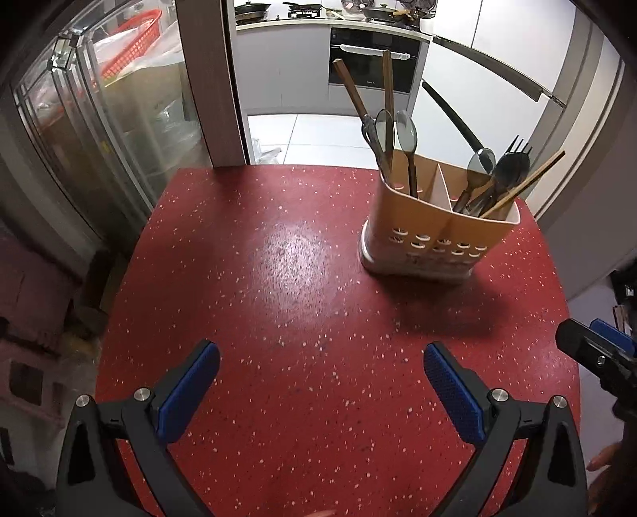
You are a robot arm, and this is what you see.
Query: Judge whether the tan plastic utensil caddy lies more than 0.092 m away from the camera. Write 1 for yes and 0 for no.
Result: 1
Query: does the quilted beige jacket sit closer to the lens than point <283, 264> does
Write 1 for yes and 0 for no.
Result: no quilted beige jacket in this image
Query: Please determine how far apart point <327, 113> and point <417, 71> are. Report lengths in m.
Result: about 0.764 m
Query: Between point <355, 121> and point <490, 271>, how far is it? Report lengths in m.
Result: about 1.657 m
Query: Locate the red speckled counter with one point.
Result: <278, 278>
